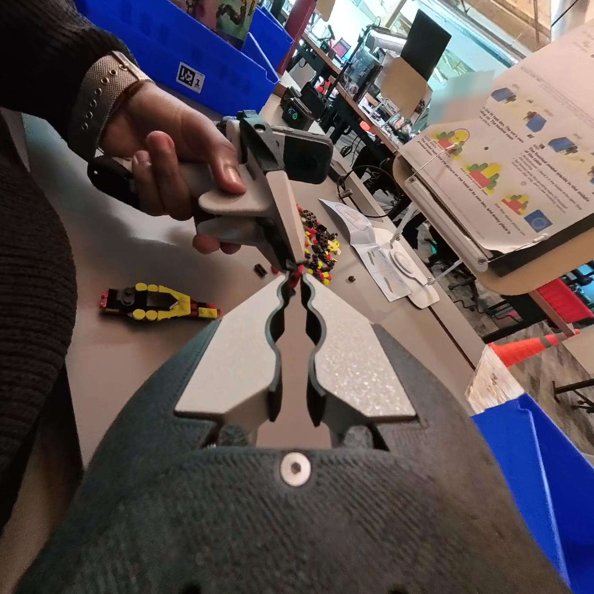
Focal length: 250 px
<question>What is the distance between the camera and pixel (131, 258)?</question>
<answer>8.6 in</answer>
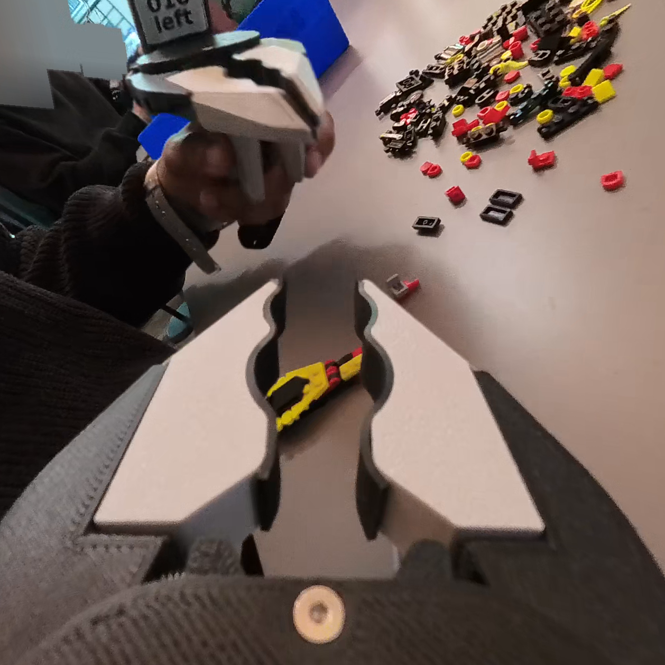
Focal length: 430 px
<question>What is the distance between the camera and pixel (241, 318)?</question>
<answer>4.3 in</answer>
